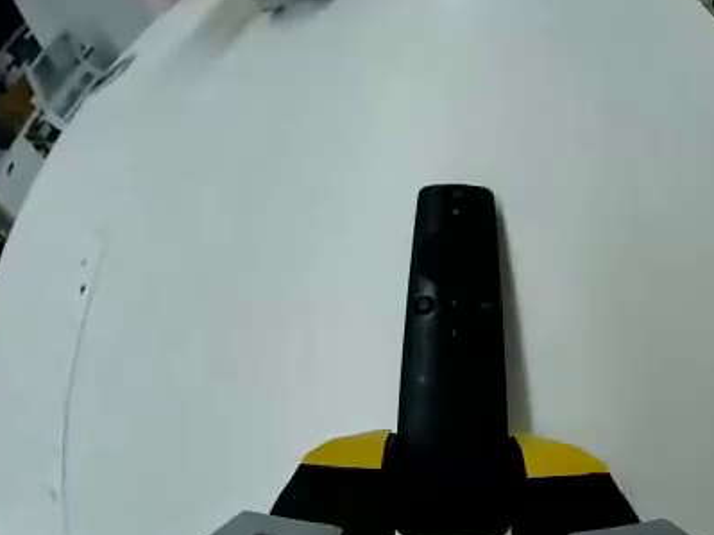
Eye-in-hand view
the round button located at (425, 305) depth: 13.1 cm.
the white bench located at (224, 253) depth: 23.4 cm.
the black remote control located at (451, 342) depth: 12.1 cm.
